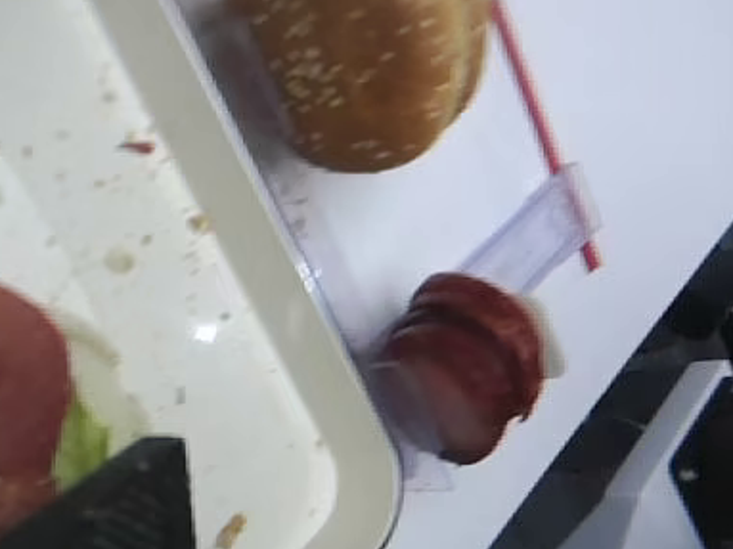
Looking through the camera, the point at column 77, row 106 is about 288 mm away.
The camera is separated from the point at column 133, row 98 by 300 mm.
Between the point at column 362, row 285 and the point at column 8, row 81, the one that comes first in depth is the point at column 8, row 81.
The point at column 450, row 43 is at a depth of 276 mm.
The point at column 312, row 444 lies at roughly 339 mm from the camera.
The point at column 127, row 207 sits 296 mm from the camera.
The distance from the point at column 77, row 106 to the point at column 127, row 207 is 32 mm.
